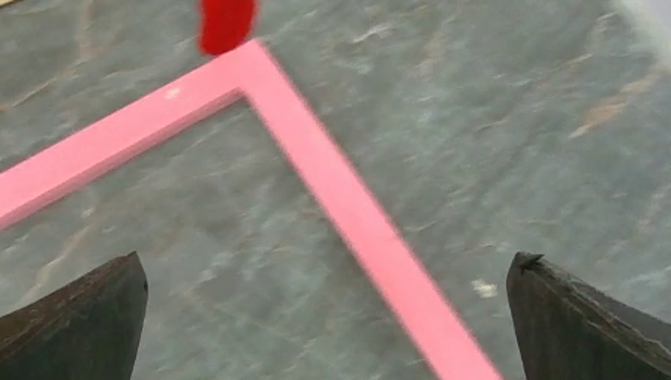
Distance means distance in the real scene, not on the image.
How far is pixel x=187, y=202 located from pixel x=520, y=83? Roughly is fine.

18 centimeters

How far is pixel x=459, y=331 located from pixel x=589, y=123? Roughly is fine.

13 centimeters

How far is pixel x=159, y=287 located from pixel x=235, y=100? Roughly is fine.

10 centimeters

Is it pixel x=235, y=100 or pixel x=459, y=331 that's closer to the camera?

pixel x=459, y=331

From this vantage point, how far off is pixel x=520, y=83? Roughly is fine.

34 centimeters

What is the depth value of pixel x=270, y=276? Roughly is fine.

30 centimeters

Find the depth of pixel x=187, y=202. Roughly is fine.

31 centimeters

